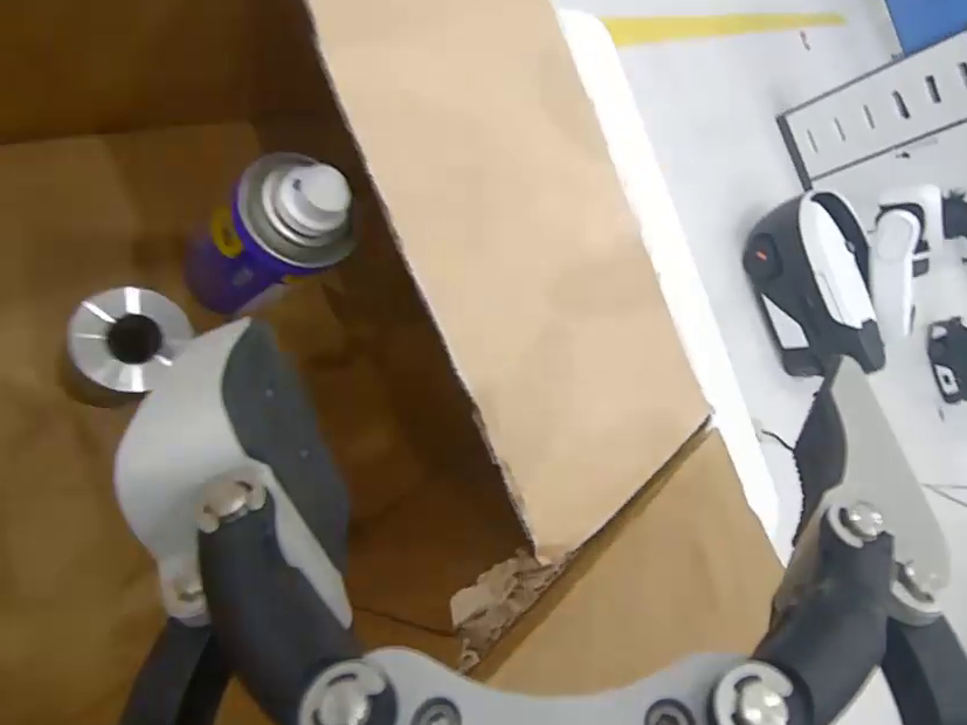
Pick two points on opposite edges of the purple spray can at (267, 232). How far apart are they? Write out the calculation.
Real size ≈ 4.0 cm
Opposite edges: (239, 178), (292, 280)
Apparent size = √((292 - 239)² + (280 - 178)²) = 115 px
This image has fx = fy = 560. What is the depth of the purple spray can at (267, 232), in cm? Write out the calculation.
Distance from the camera = focal length × real size / apparent size = 560 × 4.0 / 115 = 19.5 cm
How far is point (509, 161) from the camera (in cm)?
19.9
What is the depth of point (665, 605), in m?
0.202
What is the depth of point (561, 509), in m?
0.182
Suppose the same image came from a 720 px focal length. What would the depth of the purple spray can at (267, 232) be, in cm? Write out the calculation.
Distance from the camera = focal length × real size / apparent size = 720 × 4.0 / 115 = 25.0 cm
